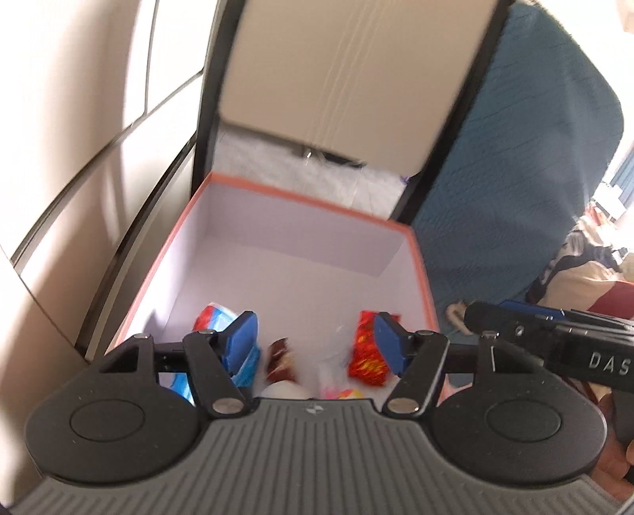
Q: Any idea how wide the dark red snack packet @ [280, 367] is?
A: 3.0 centimeters
